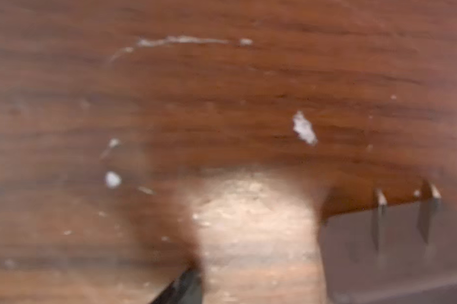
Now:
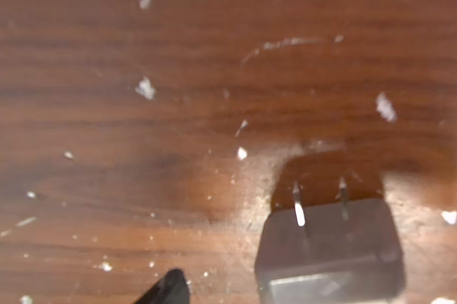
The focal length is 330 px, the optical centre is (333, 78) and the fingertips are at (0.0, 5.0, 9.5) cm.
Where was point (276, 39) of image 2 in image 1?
[156, 35]
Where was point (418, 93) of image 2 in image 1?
[344, 112]
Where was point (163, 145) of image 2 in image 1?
out of view
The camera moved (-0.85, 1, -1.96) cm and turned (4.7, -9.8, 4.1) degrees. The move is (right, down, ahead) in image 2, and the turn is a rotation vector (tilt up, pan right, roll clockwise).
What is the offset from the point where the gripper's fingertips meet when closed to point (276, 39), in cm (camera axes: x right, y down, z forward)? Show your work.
In image 1: (156, 35)
Lens distortion: small
Corrected for the turn = (156, 35) rotated by (-4.7, 9.8, -4.1) degrees = (222, 74)
Shift in x = 222 - 276 = -54 px
Pixels from centre = 222 - 333 = -111 px
Depth = (focal length · move right - pixels from centre · move ahead) / shift = (330 · (-0.85) - (-111) · (-1.96)) / (-54) = (-280.5 - 217.56) / (-54) = -498.06 / (-54) = 9.2 cm
Right of the camera = (x - centre x) · depth / focal length = (276 - 333) · 9.2 / 330 = -1.6 cm
Down from the camera = (y - centre y) · depth / focal length = (39 - 78) · 9.2 / 330 = -1.1 cm
From the fingertips = (right, down, depth) - fingertips = (-1.6, -1.1, 9.2) - (0.0, 5.0, 9.5) = (-1.6, -6.1, -0.3) cm
Between the fingers? no
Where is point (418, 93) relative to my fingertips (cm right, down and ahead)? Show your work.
In image 1: (344, 112)
Lens distortion: small
Corrected for the turn = (344, 112) rotated by (-4.7, 9.8, -4.1) degrees = (405, 138)
Shift in y = 138 - 93 = 45 px
Pixels from centre = 138 - 78 = 60 px
Depth = (focal length · move down - pixels from centre · move ahead) / shift = (330 · 1 - 60 · (-1.96)) / 45 = (330 - (-117.6)) / 45 = 447.6 / 45 = 9.9 cm
Right of the camera = (x - centre x) · depth / focal length = (418 - 333) · 9.9 / 330 = 2.5 cm
Down from the camera = (y - centre y) · depth / focal length = (93 - 78) · 9.9 / 330 = 0.5 cm
From the fingertips = (right, down, depth) - fingertips = (2.5, 0.5, 9.9) - (0.0, 5.0, 9.5) = (2.5, -4.5, 0.4) cm
Between the fingers? no
